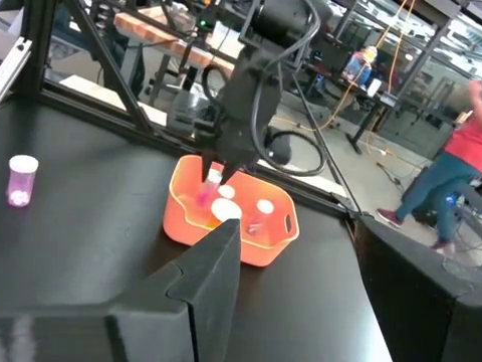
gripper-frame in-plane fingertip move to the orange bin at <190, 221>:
0.125 metres left, 0.154 metres down
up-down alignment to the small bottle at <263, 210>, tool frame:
0.179 metres down
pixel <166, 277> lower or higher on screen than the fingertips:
lower
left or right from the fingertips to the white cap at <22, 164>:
left
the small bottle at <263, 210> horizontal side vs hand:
left
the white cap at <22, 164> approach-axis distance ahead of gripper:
0.262 metres
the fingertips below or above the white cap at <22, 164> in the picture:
below
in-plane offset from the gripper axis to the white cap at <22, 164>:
0.305 metres left, 0.062 metres down
